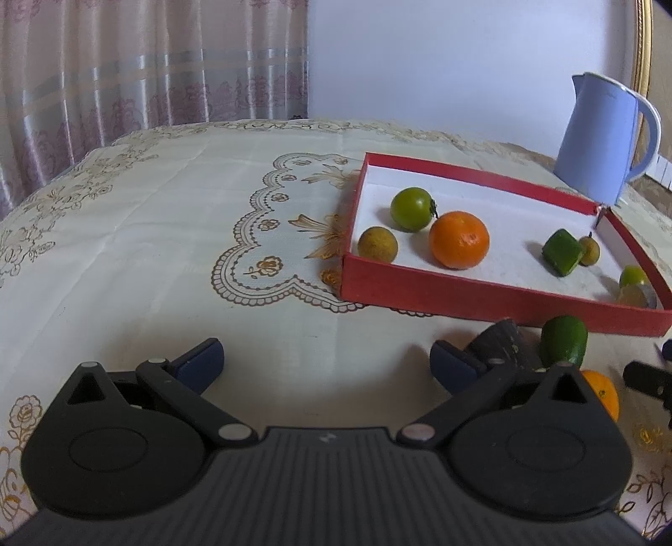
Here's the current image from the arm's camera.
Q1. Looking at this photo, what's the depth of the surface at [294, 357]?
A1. The depth is 155 millimeters.

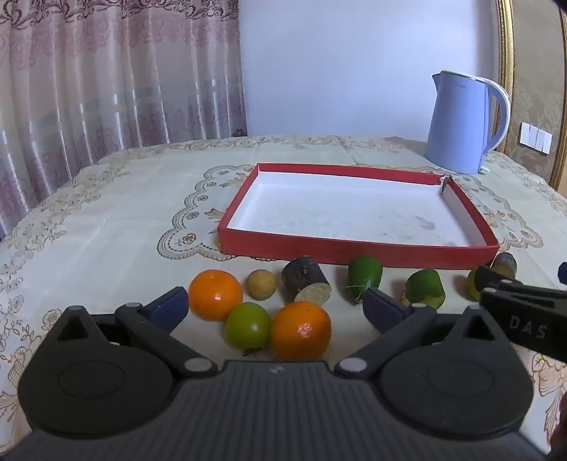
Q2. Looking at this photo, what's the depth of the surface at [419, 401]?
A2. The depth is 42 millimeters.

